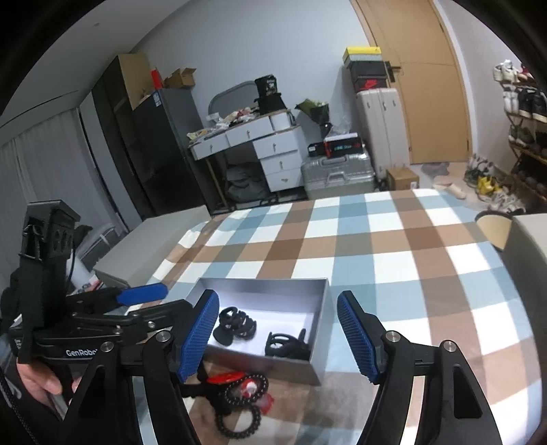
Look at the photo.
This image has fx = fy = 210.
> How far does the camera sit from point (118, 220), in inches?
100.5 in.
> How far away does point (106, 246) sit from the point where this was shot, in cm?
129.2 cm.
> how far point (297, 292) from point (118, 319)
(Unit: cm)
18.7 cm.
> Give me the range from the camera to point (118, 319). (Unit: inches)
4.2 in.
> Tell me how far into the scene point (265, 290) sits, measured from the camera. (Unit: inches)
9.9 in.
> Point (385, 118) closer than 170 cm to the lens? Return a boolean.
True
